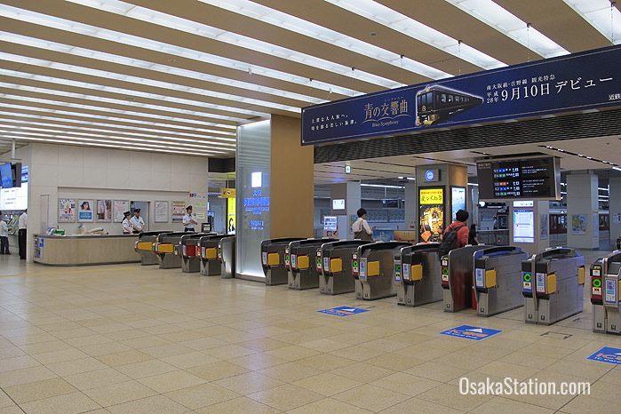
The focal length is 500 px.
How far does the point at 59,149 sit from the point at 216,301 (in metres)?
9.23

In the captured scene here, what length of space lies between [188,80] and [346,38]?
2908 mm

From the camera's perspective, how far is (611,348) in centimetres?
519

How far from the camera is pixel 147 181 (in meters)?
16.2

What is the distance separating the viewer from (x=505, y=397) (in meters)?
3.77

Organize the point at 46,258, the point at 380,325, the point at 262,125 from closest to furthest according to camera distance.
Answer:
the point at 380,325
the point at 262,125
the point at 46,258

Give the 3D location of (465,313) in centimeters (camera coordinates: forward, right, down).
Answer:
(724, 227, 155)

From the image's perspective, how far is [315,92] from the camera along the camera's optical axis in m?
8.87

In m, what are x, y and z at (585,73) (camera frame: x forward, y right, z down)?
(5.55, 3.08, -1.49)

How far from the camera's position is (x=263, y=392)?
3.91 m

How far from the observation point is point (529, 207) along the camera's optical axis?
41.6 ft

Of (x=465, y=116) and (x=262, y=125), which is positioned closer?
(x=465, y=116)

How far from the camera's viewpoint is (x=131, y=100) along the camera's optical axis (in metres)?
9.58

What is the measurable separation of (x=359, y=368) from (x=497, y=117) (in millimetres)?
3626

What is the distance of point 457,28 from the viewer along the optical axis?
5.88 metres

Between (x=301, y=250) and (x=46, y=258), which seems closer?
(x=301, y=250)

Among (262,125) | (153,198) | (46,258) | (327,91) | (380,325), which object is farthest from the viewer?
(153,198)

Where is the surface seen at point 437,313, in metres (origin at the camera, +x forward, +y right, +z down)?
(7.25, 1.86, 1.55)

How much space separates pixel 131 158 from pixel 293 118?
7334mm

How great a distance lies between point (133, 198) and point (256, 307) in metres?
9.97

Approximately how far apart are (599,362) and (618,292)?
4.65 feet

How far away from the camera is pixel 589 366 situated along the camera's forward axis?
4555mm

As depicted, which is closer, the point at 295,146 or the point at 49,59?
the point at 49,59
